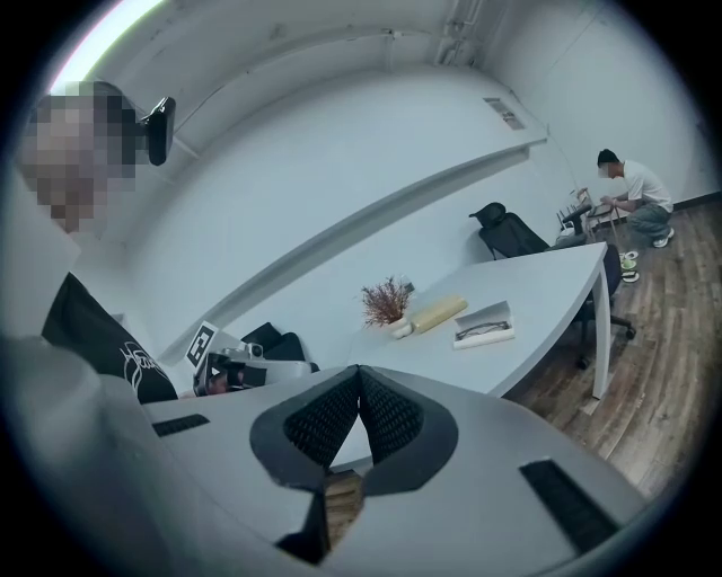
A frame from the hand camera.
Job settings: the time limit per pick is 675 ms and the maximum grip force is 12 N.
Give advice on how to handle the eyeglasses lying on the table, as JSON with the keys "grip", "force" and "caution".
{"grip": "hold by the frame at the bridge", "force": "light", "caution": "avoid touching the lenses or bending the arms"}
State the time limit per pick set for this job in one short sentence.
The time limit per pick is 675 ms.
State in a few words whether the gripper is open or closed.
Closed, with fingertips touching.
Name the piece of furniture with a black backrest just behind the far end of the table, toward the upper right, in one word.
Chair
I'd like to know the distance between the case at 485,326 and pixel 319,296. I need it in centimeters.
106.5 centimetres
